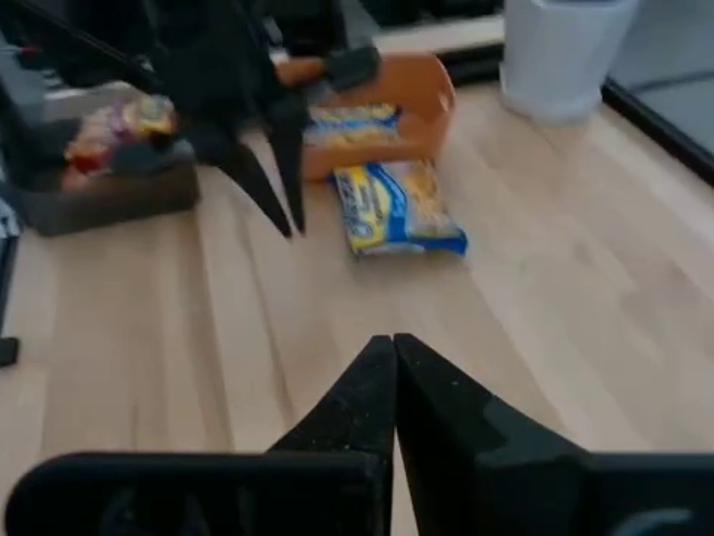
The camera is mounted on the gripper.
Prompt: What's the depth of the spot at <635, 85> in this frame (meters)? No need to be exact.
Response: 2.25 meters or so.

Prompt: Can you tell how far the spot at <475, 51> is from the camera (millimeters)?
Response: I'd say 690 millimeters.

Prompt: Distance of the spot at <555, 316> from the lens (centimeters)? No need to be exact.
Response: 41 centimeters or so.

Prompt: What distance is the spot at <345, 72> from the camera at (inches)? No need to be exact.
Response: Approximately 12 inches.

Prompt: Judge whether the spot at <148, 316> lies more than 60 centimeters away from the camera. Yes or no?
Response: No.

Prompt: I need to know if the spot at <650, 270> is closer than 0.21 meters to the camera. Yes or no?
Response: No.

